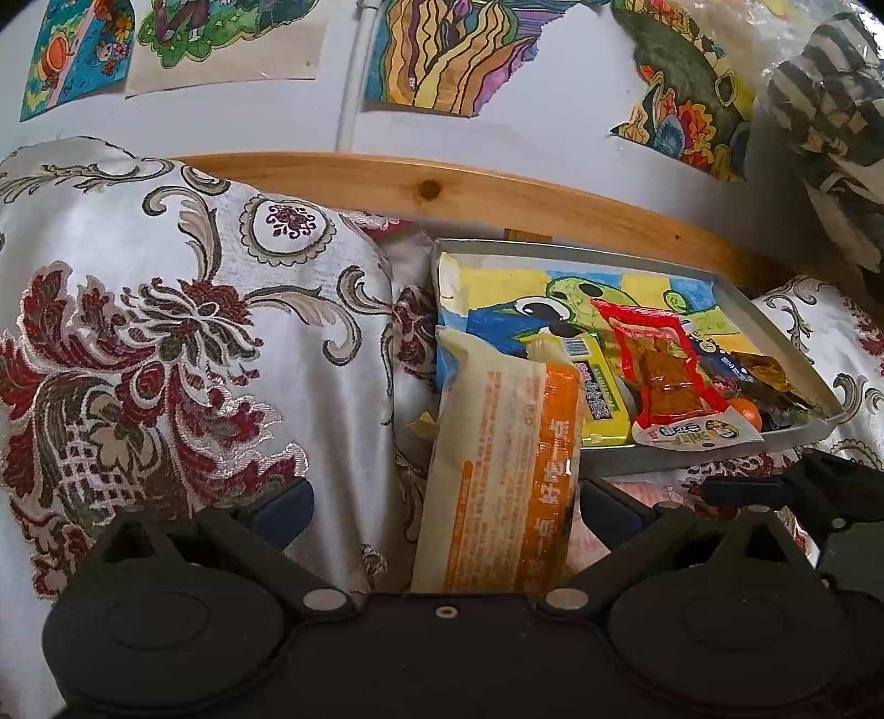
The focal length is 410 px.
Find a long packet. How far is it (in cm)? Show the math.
Position in the image: (498, 505)
Edges: (431, 459), (576, 474)
Apparent span = √((576 - 431)² + (474 - 459)²) = 146 px
Physical span ≈ 5.4 cm
Depth = focal length · physical span / apparent span = 410 · 5.4 / 146 = 15.2 cm
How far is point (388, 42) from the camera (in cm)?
33.2
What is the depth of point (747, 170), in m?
0.434
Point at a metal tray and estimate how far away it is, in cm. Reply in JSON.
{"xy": [630, 458], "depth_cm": 20.7}
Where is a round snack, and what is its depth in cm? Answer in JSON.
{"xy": [753, 410], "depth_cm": 23.4}
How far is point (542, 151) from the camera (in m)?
0.415
